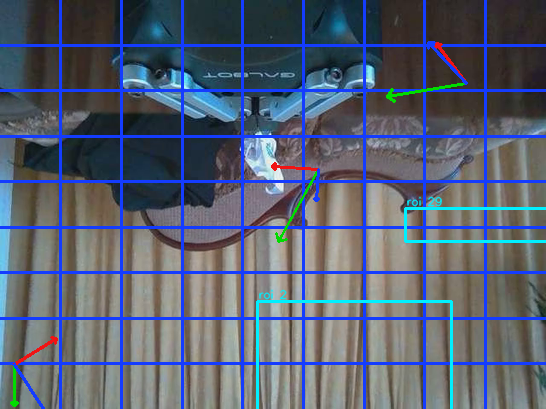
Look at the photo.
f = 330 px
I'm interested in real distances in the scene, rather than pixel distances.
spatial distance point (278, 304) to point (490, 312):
1.42 m.
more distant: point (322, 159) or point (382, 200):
Point (382, 200).
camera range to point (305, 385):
2.14 m.
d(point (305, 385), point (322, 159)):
1.50 m.
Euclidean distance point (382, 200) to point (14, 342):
2.54 m.
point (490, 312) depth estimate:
2.21 m.
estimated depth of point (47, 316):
2.14 m.
